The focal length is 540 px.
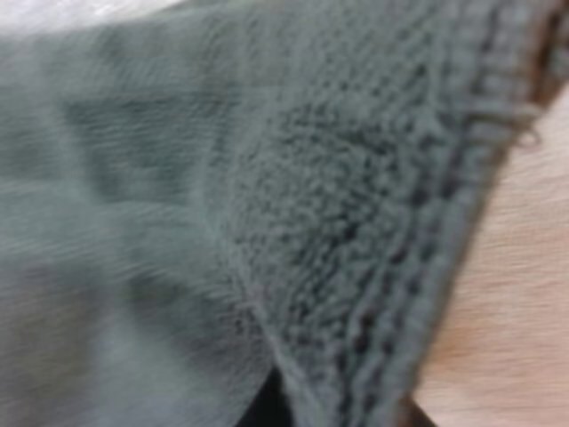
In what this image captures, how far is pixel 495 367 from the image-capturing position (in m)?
0.215

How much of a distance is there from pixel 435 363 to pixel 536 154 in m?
0.089

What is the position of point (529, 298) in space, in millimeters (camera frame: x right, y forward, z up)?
(93, 212, -30)

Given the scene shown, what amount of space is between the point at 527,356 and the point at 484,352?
0.017 metres

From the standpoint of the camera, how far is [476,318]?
0.697ft

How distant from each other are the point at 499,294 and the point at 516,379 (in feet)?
0.115

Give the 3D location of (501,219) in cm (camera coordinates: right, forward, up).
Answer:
(8.1, 20.8, 0.1)

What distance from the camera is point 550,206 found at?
20.9 centimetres

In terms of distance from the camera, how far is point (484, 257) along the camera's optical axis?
0.210 metres

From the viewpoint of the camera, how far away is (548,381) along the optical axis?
0.216 metres

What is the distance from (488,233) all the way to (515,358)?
51mm

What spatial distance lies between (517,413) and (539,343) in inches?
1.15

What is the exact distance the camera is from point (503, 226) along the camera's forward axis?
0.209 metres

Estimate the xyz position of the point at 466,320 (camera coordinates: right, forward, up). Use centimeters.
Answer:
(6.8, 21.2, -3.9)

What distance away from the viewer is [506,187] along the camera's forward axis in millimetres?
207

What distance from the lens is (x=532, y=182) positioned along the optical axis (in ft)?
0.680

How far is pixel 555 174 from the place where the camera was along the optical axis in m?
0.207
